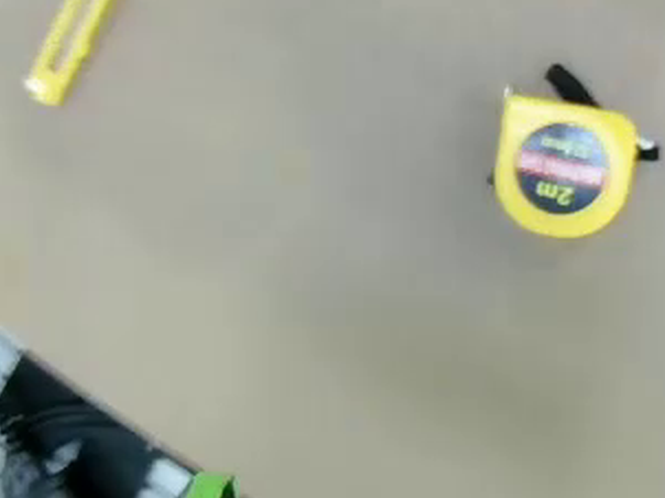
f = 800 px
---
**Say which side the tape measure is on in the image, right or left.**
Right

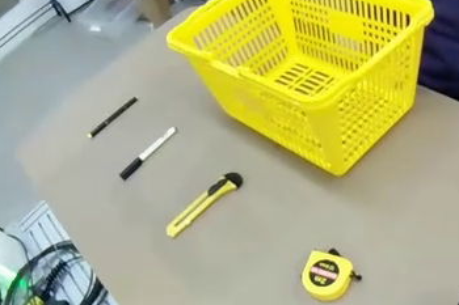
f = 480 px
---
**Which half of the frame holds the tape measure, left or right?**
Right

